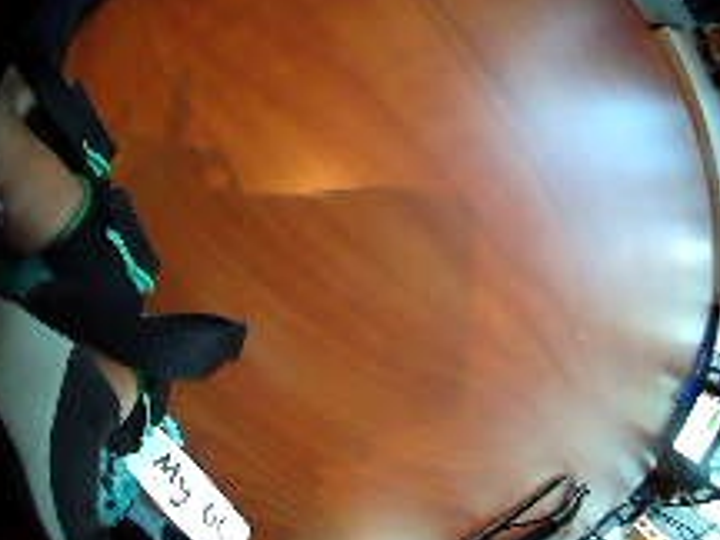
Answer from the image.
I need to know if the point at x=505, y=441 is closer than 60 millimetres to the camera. nope
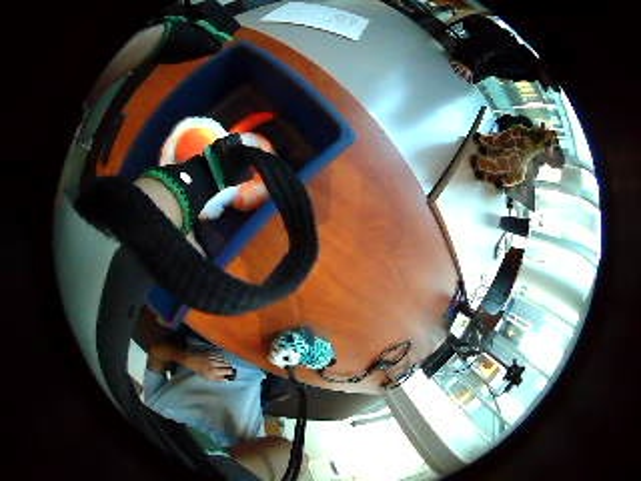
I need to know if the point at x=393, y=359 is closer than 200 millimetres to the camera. nope
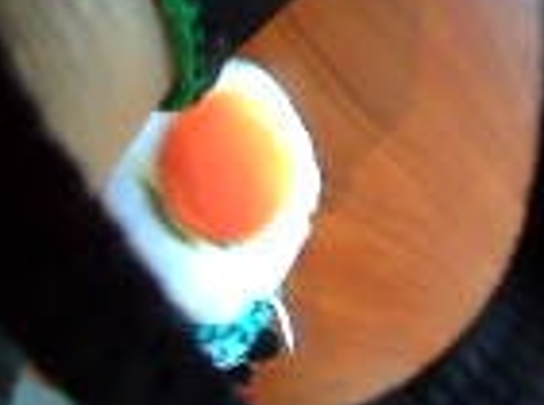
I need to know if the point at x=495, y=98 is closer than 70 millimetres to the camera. nope
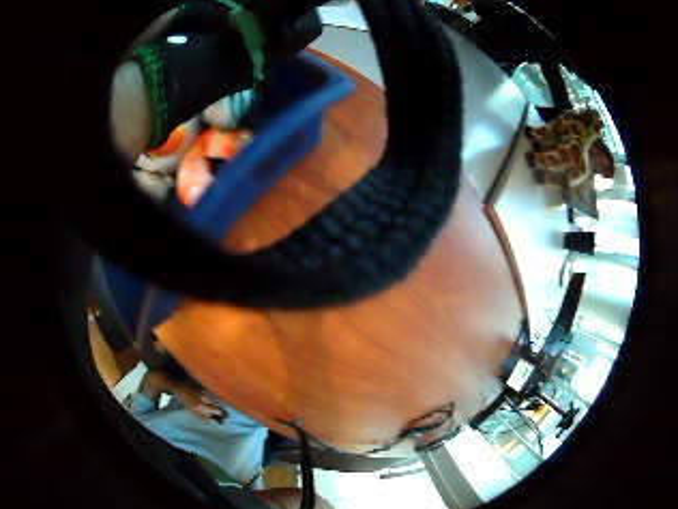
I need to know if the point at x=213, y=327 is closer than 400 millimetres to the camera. yep
